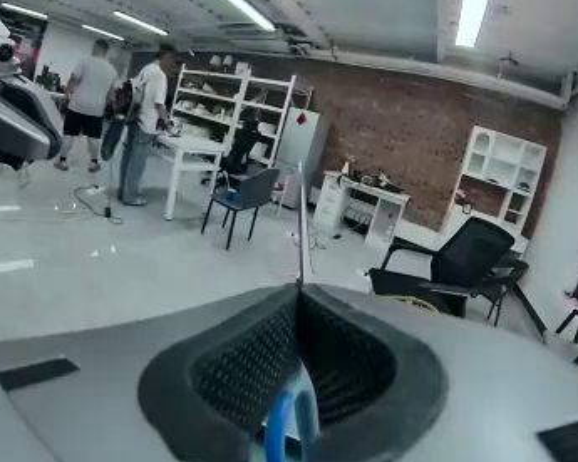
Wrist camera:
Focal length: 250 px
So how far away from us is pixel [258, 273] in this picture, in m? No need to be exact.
Approx. 2.36 meters

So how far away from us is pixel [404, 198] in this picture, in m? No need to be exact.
Approx. 3.47 meters

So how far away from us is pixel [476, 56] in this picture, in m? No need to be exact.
Approx. 2.59 meters

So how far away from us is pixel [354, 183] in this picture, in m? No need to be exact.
Approx. 3.68 meters

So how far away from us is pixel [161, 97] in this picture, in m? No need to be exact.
Approx. 2.25 meters

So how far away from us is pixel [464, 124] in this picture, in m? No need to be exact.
Approx. 3.18 meters

